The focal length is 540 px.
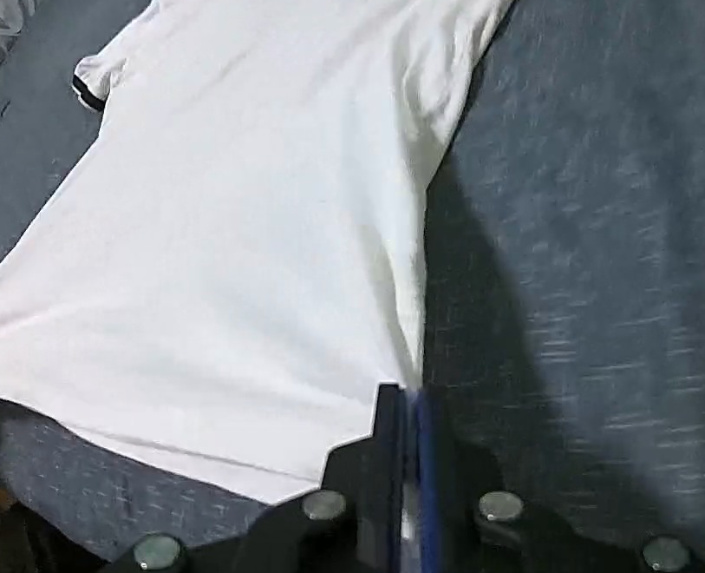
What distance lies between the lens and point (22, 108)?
0.824 metres

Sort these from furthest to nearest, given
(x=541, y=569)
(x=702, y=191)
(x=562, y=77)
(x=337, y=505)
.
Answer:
(x=562, y=77) → (x=702, y=191) → (x=337, y=505) → (x=541, y=569)

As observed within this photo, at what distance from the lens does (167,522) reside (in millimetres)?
271

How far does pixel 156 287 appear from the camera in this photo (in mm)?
339

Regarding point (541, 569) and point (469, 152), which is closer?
point (541, 569)

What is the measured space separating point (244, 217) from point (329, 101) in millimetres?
95

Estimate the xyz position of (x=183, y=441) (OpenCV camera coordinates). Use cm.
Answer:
(-9.0, 8.1, 26.1)

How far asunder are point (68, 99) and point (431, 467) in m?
0.788

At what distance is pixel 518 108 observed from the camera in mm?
255

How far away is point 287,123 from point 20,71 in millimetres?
1037

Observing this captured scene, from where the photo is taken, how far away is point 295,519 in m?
0.082

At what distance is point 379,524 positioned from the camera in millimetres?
83

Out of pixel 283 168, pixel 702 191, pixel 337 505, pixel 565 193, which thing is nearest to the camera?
pixel 337 505

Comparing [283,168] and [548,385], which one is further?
[283,168]

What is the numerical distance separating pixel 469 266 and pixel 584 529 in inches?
4.81

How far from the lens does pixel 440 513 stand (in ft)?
0.274

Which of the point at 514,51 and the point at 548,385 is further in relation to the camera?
the point at 514,51

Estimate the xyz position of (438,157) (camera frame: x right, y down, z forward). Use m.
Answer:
(0.043, -0.066, 0.264)

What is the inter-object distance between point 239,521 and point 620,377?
19.0cm

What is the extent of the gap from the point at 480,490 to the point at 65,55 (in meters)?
1.013

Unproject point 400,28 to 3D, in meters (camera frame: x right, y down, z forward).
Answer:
(0.029, -0.170, 0.319)

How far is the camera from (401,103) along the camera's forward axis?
279 millimetres

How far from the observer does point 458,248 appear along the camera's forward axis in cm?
23.8
